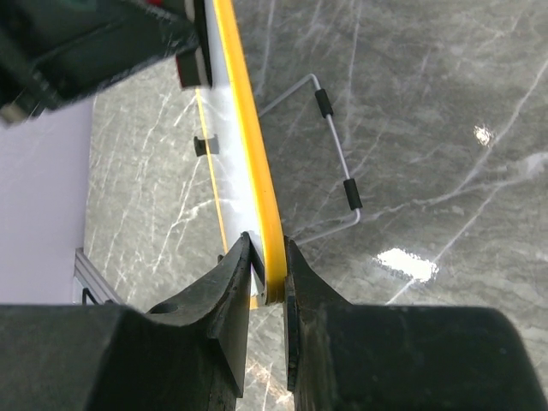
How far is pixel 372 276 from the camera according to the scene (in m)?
0.300

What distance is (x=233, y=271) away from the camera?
4.02 inches

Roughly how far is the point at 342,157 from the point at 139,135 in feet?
1.277

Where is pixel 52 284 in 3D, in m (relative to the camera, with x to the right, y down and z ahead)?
(-0.545, 0.193, 0.795)

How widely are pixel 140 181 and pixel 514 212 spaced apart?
524mm

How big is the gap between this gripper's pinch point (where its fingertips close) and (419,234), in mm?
168

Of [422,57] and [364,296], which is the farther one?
[364,296]

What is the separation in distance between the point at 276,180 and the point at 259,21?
175 millimetres

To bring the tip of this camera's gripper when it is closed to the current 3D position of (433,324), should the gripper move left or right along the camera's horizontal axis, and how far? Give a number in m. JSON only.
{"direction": "right", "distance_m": 0.020}

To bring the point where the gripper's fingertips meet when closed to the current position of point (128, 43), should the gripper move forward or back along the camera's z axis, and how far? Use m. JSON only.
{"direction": "forward", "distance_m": 0.022}

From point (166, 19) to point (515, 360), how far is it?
0.630 ft

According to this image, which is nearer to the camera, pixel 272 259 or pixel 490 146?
pixel 272 259

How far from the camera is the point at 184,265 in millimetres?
497

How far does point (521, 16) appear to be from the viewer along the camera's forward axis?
0.217 metres

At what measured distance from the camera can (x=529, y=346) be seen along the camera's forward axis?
0.742 feet

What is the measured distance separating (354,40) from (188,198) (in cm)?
30.0

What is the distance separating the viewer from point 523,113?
0.220m

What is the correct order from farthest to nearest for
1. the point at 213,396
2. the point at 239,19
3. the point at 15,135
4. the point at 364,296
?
the point at 15,135 > the point at 239,19 > the point at 364,296 > the point at 213,396

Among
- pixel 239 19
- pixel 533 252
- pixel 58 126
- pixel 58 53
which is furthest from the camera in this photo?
pixel 58 126

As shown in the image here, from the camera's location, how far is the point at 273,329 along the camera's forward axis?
0.384m

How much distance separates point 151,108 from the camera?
1.736ft

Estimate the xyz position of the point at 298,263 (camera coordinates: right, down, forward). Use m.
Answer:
(0.006, 0.019, 0.110)

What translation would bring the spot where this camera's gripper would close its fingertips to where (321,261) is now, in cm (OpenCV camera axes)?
(4.5, 3.9, 18.5)

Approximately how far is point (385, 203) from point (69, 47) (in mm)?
241

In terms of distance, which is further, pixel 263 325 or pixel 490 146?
pixel 263 325

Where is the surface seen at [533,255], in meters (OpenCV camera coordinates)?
(0.168, 0.034, 0.221)

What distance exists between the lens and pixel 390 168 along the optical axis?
0.926 feet
